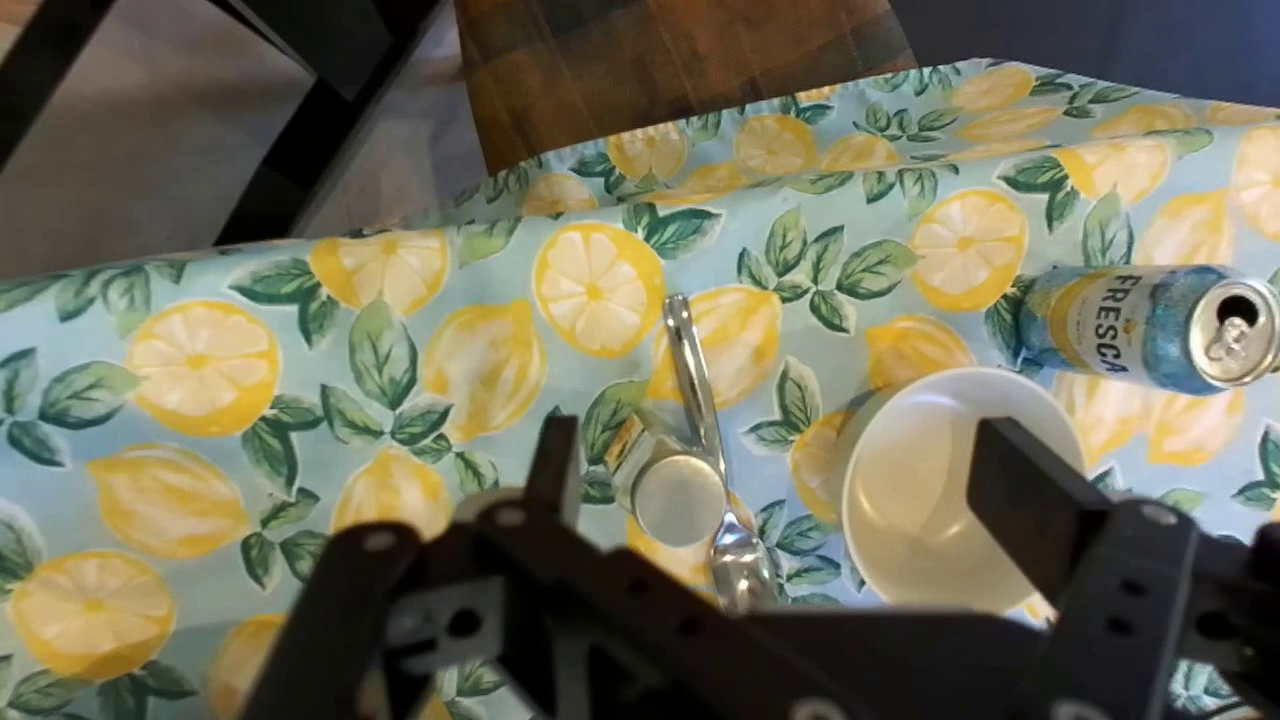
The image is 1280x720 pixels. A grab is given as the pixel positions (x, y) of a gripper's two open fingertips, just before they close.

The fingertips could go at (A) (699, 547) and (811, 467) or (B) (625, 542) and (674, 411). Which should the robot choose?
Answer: B

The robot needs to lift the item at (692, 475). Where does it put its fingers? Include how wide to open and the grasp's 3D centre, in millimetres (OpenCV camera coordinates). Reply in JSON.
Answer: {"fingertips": [[607, 524], [725, 445]], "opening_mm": 70, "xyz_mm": [12, 61, 364]}

